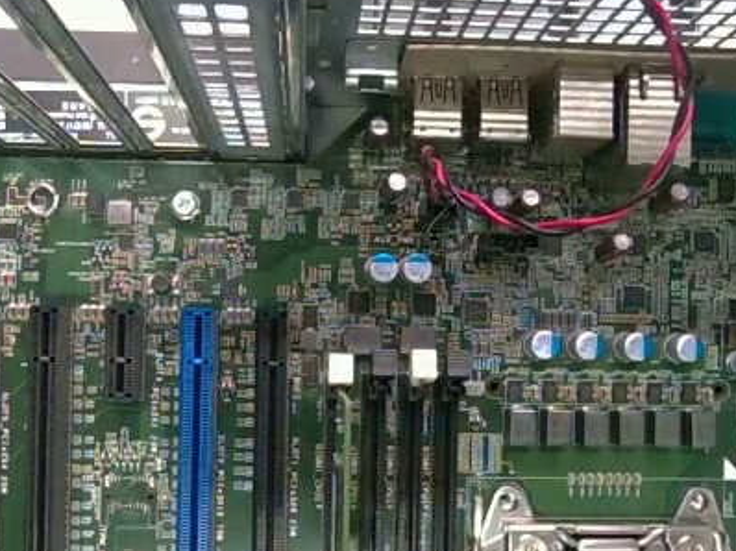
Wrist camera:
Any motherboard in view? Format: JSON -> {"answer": true}
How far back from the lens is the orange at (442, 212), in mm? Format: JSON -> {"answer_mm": null}
